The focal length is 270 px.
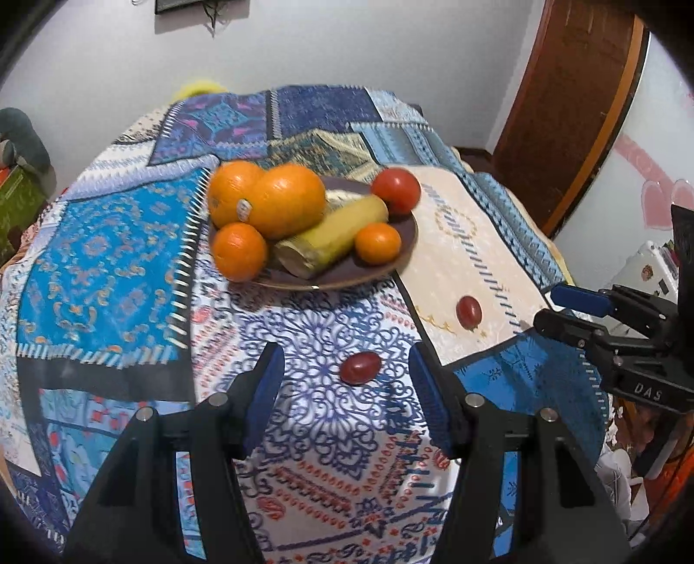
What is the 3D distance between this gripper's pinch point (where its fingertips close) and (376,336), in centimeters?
6.1

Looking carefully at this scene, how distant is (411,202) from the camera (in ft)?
0.779

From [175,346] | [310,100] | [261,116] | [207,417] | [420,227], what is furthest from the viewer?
[310,100]

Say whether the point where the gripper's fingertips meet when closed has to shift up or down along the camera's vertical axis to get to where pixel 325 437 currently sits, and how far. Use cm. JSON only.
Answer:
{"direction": "down", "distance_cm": 6.0}

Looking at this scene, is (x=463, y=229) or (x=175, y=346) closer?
(x=175, y=346)

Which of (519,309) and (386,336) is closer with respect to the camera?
(386,336)

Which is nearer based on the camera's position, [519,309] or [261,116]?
[519,309]

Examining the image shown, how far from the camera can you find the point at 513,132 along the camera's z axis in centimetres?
154.1

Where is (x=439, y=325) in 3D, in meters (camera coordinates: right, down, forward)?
(0.072, 0.036, 0.201)

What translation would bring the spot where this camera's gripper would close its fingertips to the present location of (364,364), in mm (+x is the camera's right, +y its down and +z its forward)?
(10, 18, 31)

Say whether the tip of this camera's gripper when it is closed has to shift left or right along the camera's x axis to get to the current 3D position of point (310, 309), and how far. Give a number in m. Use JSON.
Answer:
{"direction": "left", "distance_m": 0.027}

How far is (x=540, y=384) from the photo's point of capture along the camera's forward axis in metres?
0.177

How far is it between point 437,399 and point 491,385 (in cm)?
13.2

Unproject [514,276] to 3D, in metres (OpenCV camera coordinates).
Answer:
(0.181, -0.004, 0.251)

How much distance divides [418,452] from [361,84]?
1496 mm

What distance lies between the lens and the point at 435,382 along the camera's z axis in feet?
0.277

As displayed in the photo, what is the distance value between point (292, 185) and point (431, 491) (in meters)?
0.214

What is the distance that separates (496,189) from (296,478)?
1.408 feet

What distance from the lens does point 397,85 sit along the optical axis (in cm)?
118.3

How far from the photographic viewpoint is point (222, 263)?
0.150 meters

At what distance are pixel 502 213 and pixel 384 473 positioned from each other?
33.9 centimetres

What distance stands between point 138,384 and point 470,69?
2024 millimetres

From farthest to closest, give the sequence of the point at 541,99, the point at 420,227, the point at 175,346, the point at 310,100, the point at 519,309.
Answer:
1. the point at 541,99
2. the point at 310,100
3. the point at 420,227
4. the point at 519,309
5. the point at 175,346

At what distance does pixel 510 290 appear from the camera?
23.7cm

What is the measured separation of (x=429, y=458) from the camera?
0.133 meters

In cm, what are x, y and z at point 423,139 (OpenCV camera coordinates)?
(14.0, -26.1, 43.5)

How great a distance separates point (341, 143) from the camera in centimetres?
39.0
